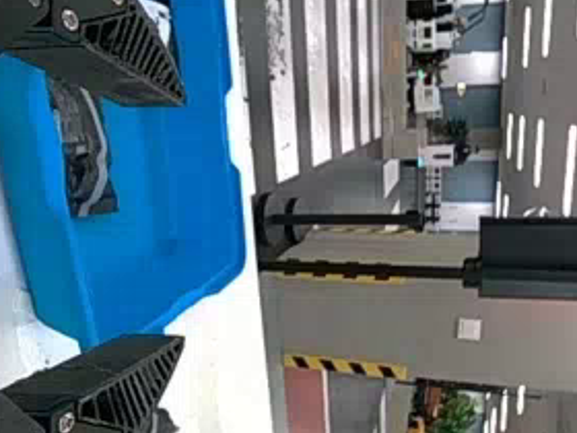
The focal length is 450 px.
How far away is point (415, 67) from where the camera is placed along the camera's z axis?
30.926 ft

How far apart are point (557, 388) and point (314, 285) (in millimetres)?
1515

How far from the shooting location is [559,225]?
1587 mm

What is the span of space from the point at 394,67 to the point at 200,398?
7360mm

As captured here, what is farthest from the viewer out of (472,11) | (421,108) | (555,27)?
(472,11)

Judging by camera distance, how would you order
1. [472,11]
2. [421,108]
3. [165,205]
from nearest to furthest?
[165,205] < [421,108] < [472,11]

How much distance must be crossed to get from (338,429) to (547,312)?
2741 millimetres

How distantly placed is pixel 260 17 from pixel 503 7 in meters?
10.536

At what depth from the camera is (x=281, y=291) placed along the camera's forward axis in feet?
9.174

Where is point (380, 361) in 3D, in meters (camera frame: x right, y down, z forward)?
(0.565, 0.892, 2.674)

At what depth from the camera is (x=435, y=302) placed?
2.474 meters

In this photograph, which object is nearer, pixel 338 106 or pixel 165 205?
pixel 165 205

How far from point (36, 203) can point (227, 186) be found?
211mm

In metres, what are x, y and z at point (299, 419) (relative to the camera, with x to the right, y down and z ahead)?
(0.088, 1.461, 3.192)

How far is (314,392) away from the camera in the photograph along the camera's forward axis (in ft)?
11.140

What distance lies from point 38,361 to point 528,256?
1647mm

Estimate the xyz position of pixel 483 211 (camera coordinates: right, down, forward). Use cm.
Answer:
(491.2, -13.2, 1074.3)

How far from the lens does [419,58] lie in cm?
958.9

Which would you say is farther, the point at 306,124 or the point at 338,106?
the point at 338,106

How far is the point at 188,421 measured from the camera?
56.0 cm

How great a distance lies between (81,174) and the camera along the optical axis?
1.168 feet

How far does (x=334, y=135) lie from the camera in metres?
4.051

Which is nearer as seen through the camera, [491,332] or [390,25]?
[491,332]
